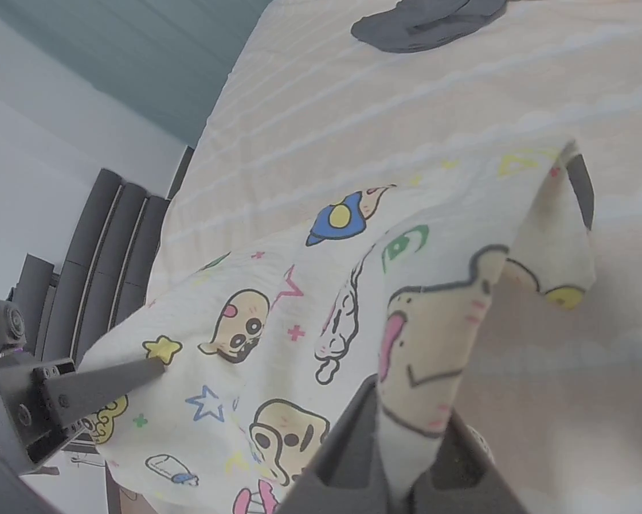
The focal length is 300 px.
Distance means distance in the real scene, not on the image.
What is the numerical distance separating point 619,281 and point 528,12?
0.854 ft

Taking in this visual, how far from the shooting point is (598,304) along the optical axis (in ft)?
0.351

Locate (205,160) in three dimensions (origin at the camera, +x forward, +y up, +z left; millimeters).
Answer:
(569, 183, 235)

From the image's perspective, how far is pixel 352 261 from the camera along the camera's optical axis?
129mm

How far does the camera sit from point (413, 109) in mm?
236

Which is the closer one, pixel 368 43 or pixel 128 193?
pixel 368 43

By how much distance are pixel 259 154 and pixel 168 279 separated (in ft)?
0.853

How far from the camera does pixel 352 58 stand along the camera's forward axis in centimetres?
33.9

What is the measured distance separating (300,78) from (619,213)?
0.449 metres

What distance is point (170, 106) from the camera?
1786mm

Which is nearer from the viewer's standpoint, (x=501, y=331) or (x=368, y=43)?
(x=501, y=331)

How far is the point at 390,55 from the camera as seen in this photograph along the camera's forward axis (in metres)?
0.287

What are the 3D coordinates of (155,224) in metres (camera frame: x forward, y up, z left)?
(1.846, 0.182, 1.077)

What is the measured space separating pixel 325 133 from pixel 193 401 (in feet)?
0.906

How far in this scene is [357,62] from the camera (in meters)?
0.327

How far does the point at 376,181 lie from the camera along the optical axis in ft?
0.783

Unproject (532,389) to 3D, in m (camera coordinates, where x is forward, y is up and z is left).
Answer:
(0.120, -0.071, -0.102)

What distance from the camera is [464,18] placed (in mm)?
206

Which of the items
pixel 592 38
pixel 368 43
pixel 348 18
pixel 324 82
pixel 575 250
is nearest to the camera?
pixel 575 250

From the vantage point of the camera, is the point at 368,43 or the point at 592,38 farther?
the point at 368,43

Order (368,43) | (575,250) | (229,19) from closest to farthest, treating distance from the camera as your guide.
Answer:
1. (575,250)
2. (368,43)
3. (229,19)

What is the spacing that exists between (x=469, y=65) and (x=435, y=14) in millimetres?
70

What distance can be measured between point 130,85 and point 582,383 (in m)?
2.295
